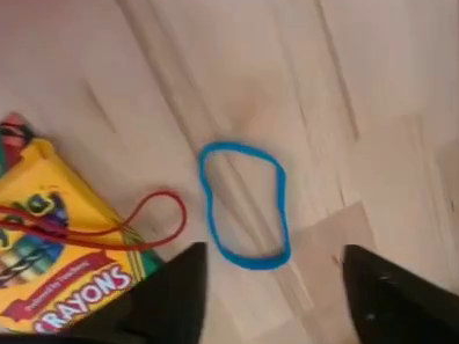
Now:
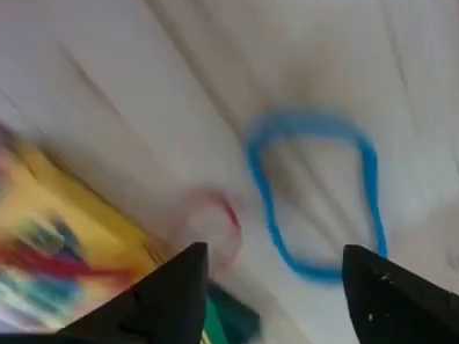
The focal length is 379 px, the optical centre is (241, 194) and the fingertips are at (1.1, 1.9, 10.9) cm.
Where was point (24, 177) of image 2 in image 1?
[36, 160]
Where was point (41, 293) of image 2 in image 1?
[26, 249]
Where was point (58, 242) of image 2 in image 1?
[51, 211]
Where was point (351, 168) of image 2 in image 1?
[268, 183]
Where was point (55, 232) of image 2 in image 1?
[50, 203]
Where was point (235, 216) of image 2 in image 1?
[184, 209]
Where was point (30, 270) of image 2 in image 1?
[23, 230]
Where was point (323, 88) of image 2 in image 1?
[253, 126]
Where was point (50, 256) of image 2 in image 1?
[42, 221]
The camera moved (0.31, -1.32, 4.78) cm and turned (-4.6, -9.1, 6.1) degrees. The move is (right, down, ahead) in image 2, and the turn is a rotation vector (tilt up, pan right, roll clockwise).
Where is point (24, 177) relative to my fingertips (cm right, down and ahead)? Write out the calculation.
Match in image 1: (36, 160)
Lens distortion: small
Without the rotation = (36, 160) rotated by (4.6, 9.1, -6.1) degrees = (103, 150)
Parallax in x = 103 − 24 = 79 px
Pixels from centre = 103 − 241 = -138 px
Depth = (focal length × move right − pixels from centre × move ahead) / parallax = (379 × 0.31 − (-138) × 4.78) / 79 = (117.49 − (-659.64)) / 79 = 777.13 / 79 = 9.8 cm
Right of the camera = (x − centre x) × depth / focal length = (24 − 241) × 9.8 / 379 = -5.6 cm
Down from the camera = (y − centre y) × depth / focal length = (177 − 194) × 9.8 / 379 = -0.4 cm
Offset = (right, down, depth) − fingertips = (-5.6, -0.4, 9.8) − (1.1, 1.9, 10.9) = (-6.7, -2.3, -1.1) cm
Between the fingers? no
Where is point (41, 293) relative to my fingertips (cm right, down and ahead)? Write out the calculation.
Match in image 1: (26, 249)
Lens distortion: small
Without the rotation = (26, 249) rotated by (4.6, 9.1, -6.1) degrees = (106, 233)
Parallax in x = 106 − 41 = 65 px
Pixels from centre = 106 − 241 = -135 px
Depth = (focal length × move right − pixels from centre × move ahead) / parallax = (379 × 0.31 − (-135) × 4.78) / 65 = (117.49 − (-645.3)) / 65 = 762.79 / 65 = 11.7 cm
Right of the camera = (x − centre x) × depth / focal length = (41 − 241) × 11.7 / 379 = -6.2 cm
Down from the camera = (y − centre y) × depth / focal length = (293 − 194) × 11.7 / 379 = 3.1 cm
Offset = (right, down, depth) − fingertips = (-6.2, 3.1, 11.7) − (1.1, 1.9, 10.9) = (-7.3, 1.2, 0.8) cm
Between the fingers? no
